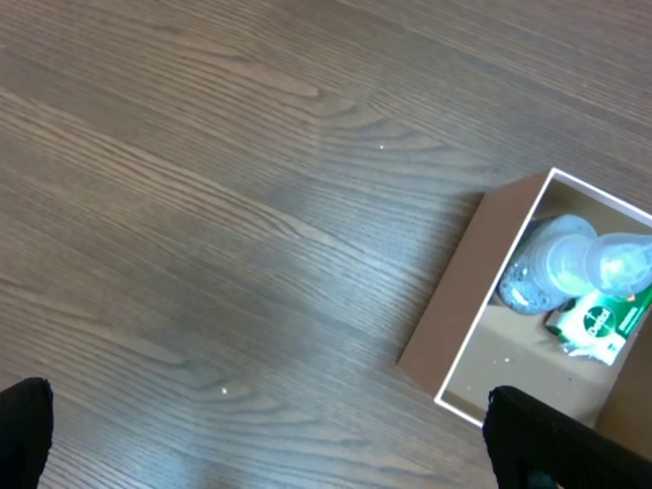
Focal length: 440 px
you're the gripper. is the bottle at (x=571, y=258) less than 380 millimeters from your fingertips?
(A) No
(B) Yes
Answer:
(B)
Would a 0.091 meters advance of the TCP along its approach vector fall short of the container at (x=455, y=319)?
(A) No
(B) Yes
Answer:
(B)
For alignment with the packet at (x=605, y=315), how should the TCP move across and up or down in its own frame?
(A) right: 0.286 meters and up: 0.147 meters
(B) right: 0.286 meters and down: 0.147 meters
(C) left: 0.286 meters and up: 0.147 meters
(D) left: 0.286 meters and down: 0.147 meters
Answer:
(B)
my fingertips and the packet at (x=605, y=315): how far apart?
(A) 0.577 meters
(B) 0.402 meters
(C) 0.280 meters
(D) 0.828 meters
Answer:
(B)
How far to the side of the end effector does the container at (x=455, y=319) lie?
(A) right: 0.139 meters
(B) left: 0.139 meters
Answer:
(A)
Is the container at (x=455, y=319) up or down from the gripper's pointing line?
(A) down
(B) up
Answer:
(A)
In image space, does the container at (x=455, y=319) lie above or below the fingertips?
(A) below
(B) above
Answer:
(B)
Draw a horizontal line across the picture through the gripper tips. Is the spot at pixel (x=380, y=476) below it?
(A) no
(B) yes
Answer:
(B)
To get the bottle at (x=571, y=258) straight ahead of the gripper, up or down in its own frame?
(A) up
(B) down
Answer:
(B)
